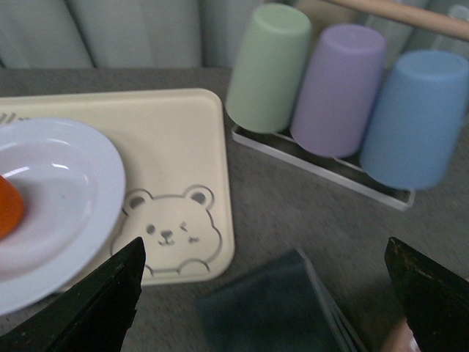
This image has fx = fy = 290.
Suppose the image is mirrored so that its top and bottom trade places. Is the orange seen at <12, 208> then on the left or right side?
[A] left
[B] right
[A] left
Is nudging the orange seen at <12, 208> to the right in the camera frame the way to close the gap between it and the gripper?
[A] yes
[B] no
[A] yes
